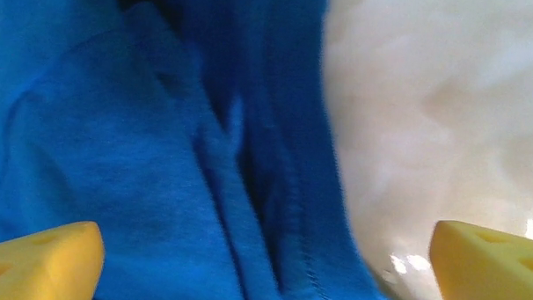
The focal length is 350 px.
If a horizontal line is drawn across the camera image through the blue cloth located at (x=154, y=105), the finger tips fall below it.
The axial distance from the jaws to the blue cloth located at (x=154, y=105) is 2.4 centimeters.
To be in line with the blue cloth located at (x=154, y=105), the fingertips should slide 3.3 centimeters to the left.
